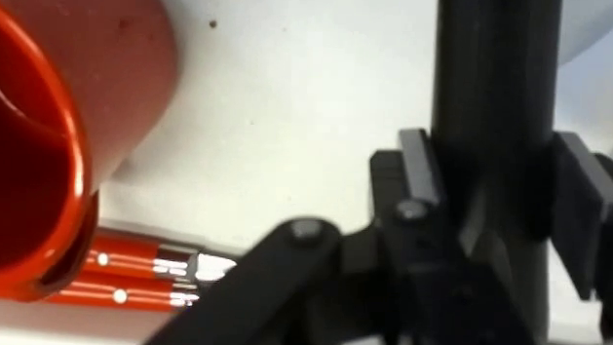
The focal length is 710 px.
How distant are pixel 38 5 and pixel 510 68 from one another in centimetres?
11.5

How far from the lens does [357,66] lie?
0.781ft

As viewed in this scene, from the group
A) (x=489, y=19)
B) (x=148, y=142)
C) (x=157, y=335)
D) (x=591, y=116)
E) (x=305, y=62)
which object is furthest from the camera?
(x=148, y=142)

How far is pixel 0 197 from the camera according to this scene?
0.24 metres

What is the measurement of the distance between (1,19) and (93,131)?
0.03 metres

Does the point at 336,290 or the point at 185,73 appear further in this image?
the point at 185,73

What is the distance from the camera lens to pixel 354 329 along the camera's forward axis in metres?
0.12

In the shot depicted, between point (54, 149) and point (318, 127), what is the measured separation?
3.81 inches

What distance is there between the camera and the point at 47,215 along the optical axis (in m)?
0.23

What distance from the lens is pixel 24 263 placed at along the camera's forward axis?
19.4 cm

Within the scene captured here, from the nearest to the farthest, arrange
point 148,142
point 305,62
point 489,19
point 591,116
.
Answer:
point 489,19 → point 591,116 → point 305,62 → point 148,142

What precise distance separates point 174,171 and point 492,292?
18.9 centimetres

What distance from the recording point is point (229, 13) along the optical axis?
0.24 metres

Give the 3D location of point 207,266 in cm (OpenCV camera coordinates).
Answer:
(-3.8, 3.6, 28.4)

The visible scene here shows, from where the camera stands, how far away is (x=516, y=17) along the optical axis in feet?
0.46

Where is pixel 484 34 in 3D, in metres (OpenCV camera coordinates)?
(0.037, -0.028, 0.144)

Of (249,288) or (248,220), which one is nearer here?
(249,288)

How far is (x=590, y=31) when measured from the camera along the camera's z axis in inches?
8.51

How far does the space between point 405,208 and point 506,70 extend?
0.04m

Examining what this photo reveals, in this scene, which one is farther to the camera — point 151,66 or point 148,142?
point 148,142

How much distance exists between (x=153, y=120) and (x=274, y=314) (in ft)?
0.48

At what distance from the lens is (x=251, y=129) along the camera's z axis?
25.8 centimetres

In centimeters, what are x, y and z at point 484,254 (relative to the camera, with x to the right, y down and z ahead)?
(3.9, 1.8, 15.6)
